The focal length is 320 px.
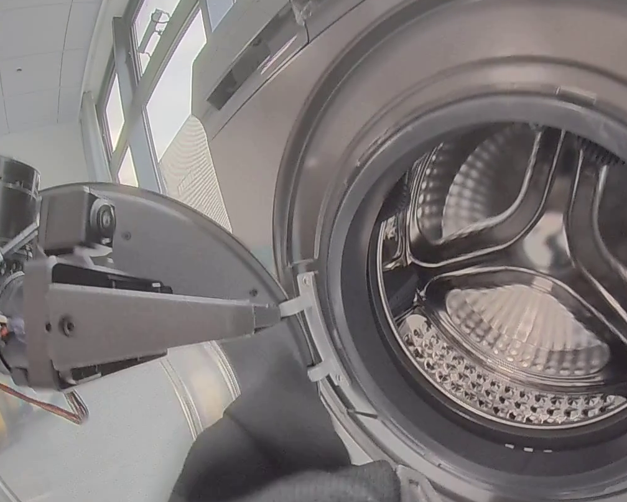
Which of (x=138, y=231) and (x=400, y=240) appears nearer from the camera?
(x=138, y=231)

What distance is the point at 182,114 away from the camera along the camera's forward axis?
197.9cm

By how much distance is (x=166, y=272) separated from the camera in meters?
0.296

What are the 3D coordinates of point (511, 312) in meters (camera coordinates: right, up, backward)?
(0.320, -0.095, -0.455)

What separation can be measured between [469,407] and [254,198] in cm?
33.9

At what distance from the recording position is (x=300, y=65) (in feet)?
0.865

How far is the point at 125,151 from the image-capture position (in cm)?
290.4

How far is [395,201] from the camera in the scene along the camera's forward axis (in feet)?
0.977

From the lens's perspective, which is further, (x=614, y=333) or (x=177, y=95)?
(x=177, y=95)

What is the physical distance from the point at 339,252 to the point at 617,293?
400mm

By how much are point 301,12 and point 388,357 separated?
0.344m

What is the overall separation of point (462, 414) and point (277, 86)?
1.258 ft

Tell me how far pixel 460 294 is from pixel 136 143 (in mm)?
2848

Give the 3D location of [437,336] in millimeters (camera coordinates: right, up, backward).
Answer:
(211, -145, -513)

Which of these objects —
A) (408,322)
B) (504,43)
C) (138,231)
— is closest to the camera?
(504,43)

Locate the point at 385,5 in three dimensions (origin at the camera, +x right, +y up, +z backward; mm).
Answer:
(41, 171, -194)

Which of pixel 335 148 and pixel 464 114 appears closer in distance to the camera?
pixel 464 114

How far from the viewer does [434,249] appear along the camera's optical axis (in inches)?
21.62

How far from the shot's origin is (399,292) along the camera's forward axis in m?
0.500

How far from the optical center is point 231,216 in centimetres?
40.6

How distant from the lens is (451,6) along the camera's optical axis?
0.167m

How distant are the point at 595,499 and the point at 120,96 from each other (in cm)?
337.3

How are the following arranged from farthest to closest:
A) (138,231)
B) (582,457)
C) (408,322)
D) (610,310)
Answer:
(408,322) → (610,310) → (138,231) → (582,457)
